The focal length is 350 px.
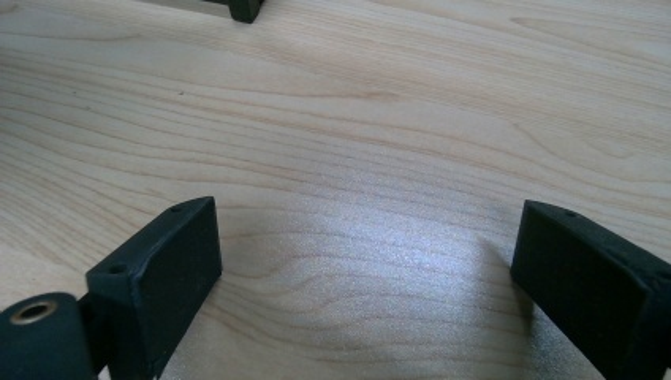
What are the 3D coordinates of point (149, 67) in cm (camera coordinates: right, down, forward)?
(-4.1, -2.7, 7.6)

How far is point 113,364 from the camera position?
0.110 ft

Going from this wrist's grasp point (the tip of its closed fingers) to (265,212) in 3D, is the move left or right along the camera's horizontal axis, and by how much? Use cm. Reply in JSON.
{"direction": "left", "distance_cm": 2.1}

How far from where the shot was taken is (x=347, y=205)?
0.06 m

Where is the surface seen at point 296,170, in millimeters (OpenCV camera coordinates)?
(-7, -4, 64)

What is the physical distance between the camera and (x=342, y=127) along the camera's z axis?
0.07 meters

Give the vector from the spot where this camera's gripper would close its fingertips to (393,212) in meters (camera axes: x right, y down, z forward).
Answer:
(0.001, -0.002, -0.052)

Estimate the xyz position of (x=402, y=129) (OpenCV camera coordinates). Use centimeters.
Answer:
(1.3, -1.2, 6.8)

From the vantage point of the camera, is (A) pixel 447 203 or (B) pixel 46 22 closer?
(A) pixel 447 203

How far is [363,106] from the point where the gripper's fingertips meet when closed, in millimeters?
48

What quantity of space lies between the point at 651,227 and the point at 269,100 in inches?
2.90

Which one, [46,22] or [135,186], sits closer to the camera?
[135,186]

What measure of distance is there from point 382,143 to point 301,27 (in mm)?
37

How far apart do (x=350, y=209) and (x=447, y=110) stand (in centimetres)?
3.0

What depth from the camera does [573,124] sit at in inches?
2.70

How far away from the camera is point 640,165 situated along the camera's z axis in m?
0.06

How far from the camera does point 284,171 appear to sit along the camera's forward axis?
0.06m

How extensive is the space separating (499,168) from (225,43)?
65 mm

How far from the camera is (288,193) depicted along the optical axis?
2.43 inches

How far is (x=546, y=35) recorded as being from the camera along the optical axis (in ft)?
0.26

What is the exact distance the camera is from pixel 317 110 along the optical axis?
7.0 centimetres

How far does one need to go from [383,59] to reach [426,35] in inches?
0.51

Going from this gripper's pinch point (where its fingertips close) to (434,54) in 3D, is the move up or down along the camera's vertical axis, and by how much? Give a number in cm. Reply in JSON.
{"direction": "up", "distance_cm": 3.7}

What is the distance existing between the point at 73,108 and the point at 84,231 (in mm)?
29
